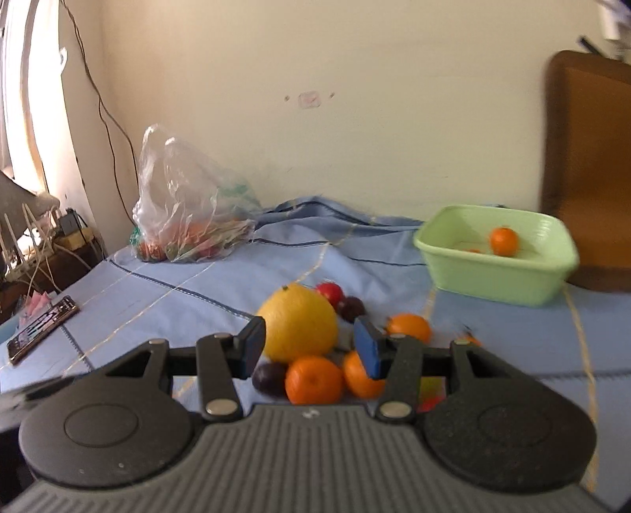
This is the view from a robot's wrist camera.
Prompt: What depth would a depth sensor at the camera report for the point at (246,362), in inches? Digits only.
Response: 3.7

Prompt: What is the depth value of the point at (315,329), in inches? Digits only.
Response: 7.7

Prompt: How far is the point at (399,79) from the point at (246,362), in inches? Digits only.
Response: 15.2

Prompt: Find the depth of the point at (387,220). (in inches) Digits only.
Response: 16.9

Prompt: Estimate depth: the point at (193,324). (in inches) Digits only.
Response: 11.3

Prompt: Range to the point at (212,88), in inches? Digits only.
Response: 17.8

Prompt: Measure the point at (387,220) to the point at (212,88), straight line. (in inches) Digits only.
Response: 15.3

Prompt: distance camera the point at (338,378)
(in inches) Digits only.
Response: 6.8

